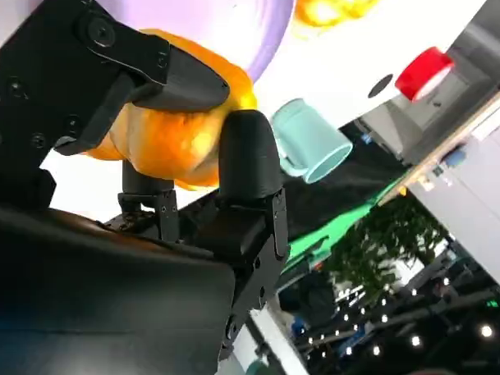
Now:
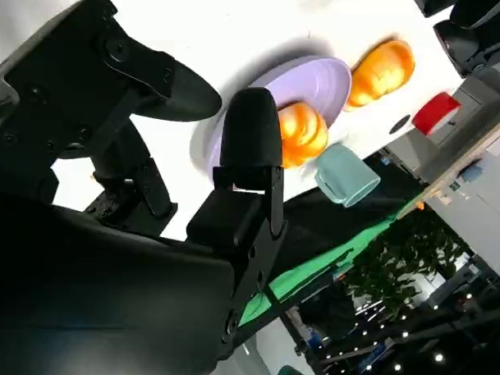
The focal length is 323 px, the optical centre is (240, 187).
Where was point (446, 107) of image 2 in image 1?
[437, 65]
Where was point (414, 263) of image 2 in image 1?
[394, 250]
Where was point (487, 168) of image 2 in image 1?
[471, 154]
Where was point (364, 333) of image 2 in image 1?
[346, 318]
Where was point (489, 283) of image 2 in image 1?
[466, 268]
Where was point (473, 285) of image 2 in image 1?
[450, 270]
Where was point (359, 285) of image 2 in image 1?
[340, 272]
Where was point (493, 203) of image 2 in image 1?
[476, 189]
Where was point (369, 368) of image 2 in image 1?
[348, 351]
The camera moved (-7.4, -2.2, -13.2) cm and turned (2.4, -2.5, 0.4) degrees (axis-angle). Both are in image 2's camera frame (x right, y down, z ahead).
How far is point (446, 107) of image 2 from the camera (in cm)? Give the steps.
Match in image 1: (437, 65)
Lens distortion: small
Without the rotation = (437, 65) rotated by (-2.4, 2.5, -0.4) degrees = (453, 76)
Parallax in y = 76 − 107 = -31 px
Pixels from centre = 76 − 187 = -111 px
Depth = (focal length × move down − pixels from centre × move ahead) / parallax = (323 × (-2.2) − (-111) × (-13.2)) / (-31) = (-710.6 − 1465.2) / (-31) = -2175.8 / (-31) = 70.2 cm
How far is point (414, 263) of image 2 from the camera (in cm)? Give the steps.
Match in image 1: (394, 250)
Lens distortion: small
Without the rotation = (394, 250) rotated by (-2.4, 2.5, -0.4) degrees = (414, 265)
Parallax in y = 265 − 263 = 2 px, too small to triangulate
Estimated depth ≈ 412.7 cm
